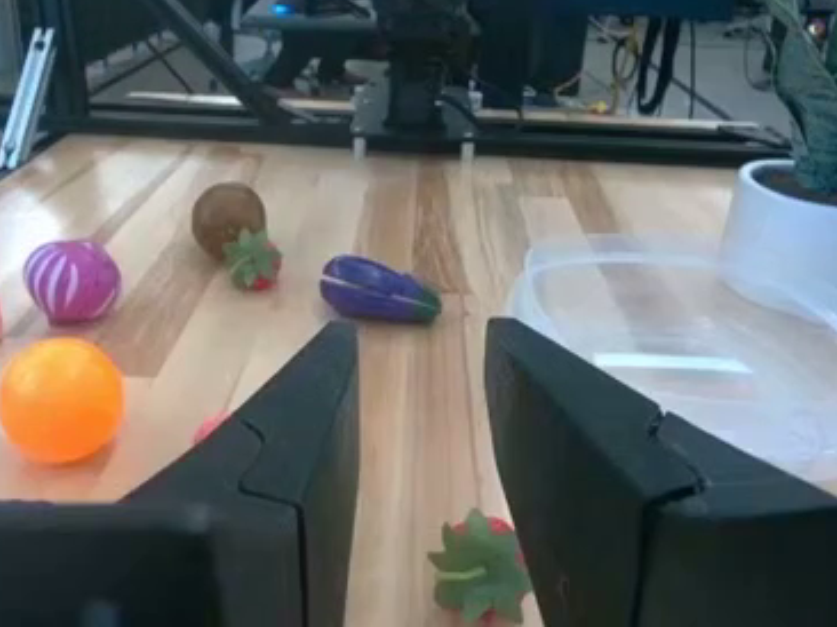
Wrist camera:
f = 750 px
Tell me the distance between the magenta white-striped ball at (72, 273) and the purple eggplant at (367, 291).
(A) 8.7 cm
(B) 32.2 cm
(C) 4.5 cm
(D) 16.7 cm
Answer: (D) 16.7 cm
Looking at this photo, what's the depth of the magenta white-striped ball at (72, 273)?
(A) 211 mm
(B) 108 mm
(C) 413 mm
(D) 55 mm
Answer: (C) 413 mm
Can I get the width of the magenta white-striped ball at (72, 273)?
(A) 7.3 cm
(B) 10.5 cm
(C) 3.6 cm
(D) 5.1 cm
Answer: (D) 5.1 cm
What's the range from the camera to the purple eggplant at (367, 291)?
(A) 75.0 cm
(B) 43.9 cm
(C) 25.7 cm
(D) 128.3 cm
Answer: (B) 43.9 cm
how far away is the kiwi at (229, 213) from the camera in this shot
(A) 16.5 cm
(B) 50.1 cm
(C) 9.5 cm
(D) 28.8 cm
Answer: (B) 50.1 cm
